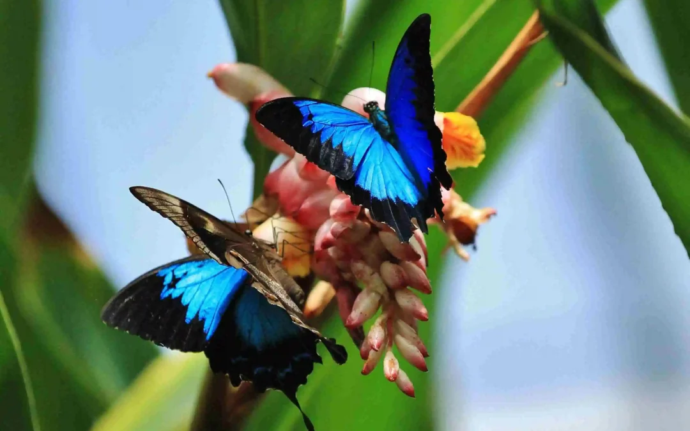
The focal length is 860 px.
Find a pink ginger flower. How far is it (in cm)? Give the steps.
Pixel: (352, 234)
Opposite edges: (239, 63), (424, 370)
Span in pixels = sqrt((424 - 239)^2 + (370 - 63)^2) = 358 px
True span ≈ 14.4 cm
Depth = focal length * true span / span in pixels = 860 * 14.4 / 358 = 34.6 cm
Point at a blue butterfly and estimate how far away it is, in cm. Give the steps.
Pixel: (378, 142)
Opposite edges: (312, 98), (442, 216)
Span in pixels = sqrt((442 - 312)^2 + (216 - 98)^2) = 176 px
True span ≈ 6.7 cm
Depth = focal length * true span / span in pixels = 860 * 6.7 / 176 = 32.7 cm
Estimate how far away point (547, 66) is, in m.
0.400
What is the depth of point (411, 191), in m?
0.332
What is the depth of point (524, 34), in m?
0.400
